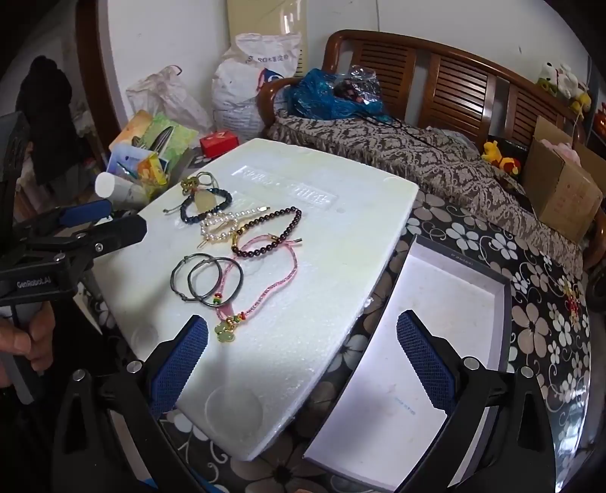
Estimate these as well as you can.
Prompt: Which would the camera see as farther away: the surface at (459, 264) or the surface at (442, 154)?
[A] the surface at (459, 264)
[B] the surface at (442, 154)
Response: [B]

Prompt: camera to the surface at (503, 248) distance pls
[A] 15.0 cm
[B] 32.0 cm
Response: [B]

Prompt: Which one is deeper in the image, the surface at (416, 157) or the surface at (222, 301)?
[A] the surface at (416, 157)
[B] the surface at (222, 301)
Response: [A]

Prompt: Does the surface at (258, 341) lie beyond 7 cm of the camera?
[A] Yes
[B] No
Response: [A]

